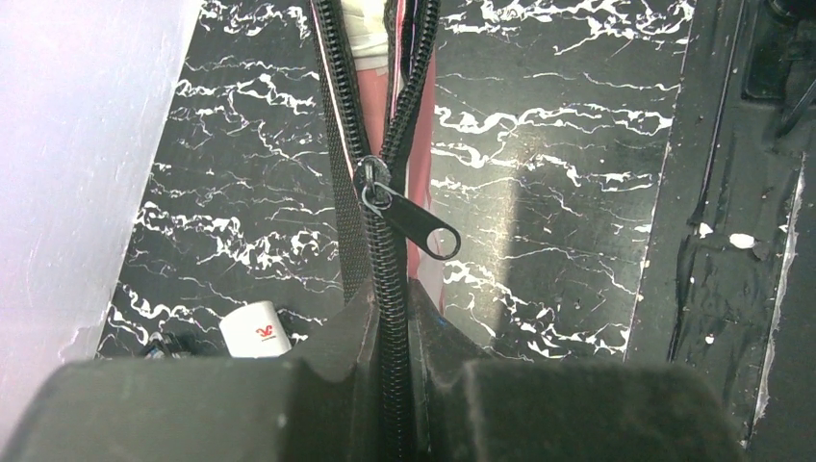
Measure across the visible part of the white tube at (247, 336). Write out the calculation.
True size ≈ 6.3 cm
Edges: (227, 346), (280, 322)
Size in the image = √((280 − 227)² + (346 − 322)²) = 58 px
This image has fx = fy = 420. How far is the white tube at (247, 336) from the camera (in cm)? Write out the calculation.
Distance from the camera = focal length × true size / size in the image = 420 × 6.3 / 58 = 45.6 cm
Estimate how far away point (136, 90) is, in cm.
63.1
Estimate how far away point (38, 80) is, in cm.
52.5
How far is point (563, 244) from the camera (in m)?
0.414
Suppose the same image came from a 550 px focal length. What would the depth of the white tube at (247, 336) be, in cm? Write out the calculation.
Distance from the camera = focal length × true size / size in the image = 550 × 6.3 / 58 = 59.7 cm
